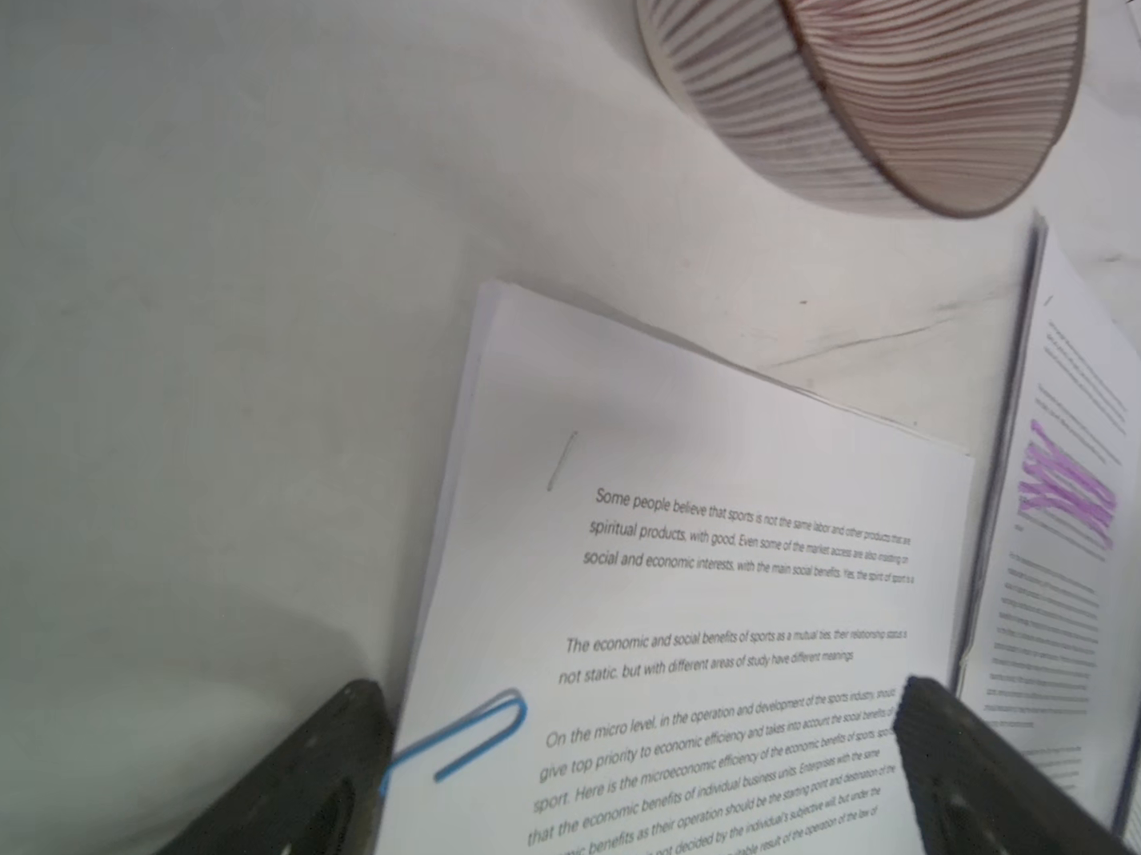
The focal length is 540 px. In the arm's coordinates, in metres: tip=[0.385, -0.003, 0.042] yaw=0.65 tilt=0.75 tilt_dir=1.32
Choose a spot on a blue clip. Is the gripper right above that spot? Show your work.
Blue clip: at (462, 738)
Where the gripper would land: (553, 642)
Gap right in the image ≈ -0.020 m
Gap up in the image ≈ -0.013 m
Image right, in the arm's axes = (cos(yaw), sin(yaw)) = (cos(0.65), sin(0.65)) = (0.796, 0.605)
Image up, in the arm's axes = (-sin(yaw), cos(yaw)) = (-0.605, 0.796)
Move = gap right × image right + gap up × image up = -0.020 × (0.796, 0.605) + (-0.013) × (-0.605, 0.796) = (-0.008, -0.022) m
New position = tip + move = (0.385, -0.003) + (-0.008, -0.022) = (0.377, -0.025) m
Length of the move = √((-0.008)² + (-0.022)²) = 0.023 m
Lined up (within 0.02 m)? 0.023 ≥ 0.02, so no
